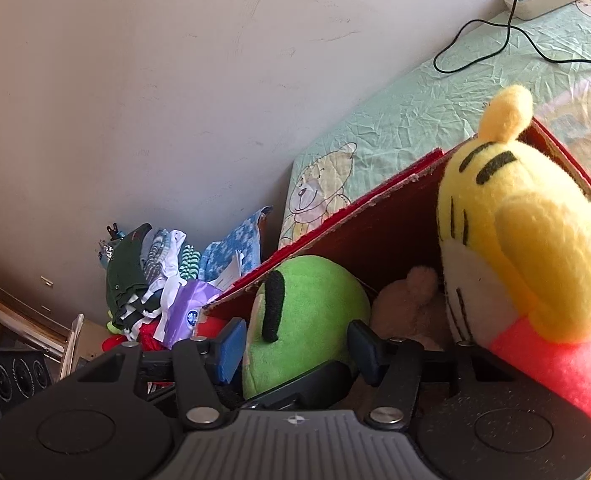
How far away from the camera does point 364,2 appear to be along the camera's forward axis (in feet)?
1.306

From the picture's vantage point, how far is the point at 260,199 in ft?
2.519

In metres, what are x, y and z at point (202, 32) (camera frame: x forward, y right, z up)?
(0.458, -0.167, 0.375)

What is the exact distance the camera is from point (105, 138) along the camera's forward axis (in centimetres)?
63.9

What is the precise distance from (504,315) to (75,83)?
2.658 ft

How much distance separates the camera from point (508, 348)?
0.244 feet

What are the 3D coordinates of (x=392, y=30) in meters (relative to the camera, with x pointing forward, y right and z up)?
(0.430, 0.165, 0.360)

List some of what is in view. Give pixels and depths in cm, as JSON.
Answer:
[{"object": "yellow plush", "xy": [549, 248], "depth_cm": 5.8}]

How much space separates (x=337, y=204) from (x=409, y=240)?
0.260m

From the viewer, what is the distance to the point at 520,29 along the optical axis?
0.966 feet

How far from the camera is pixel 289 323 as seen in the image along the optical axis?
0.160 metres

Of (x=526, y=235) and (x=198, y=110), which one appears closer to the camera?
(x=526, y=235)

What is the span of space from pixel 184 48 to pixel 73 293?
1.482m

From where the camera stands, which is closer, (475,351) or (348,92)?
(475,351)

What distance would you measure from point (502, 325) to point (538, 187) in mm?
44

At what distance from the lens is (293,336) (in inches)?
6.15

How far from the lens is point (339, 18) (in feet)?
1.405
